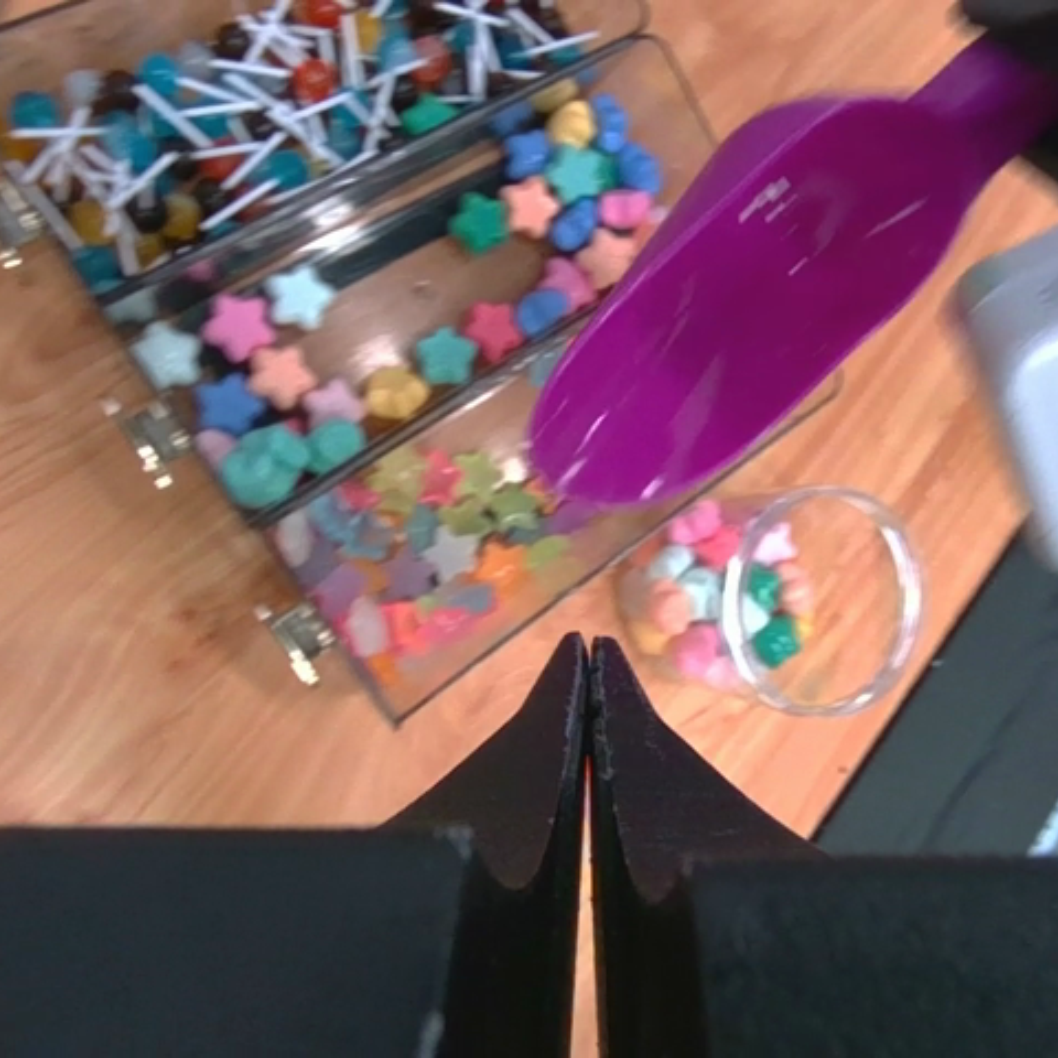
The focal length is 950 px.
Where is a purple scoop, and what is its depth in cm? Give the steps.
Location: (799, 247)
Endpoints: (590, 499), (930, 82)
Span in the image = √((930 - 590)² + (499 - 82)²) = 538 px
True span ≈ 12.0 cm
Depth = focal length · true span / span in the image = 950 · 12.0 / 538 = 21.2 cm
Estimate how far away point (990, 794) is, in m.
0.499
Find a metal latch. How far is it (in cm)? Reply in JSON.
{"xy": [296, 627], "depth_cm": 32.7}
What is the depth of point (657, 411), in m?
0.218
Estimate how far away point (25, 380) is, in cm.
32.7
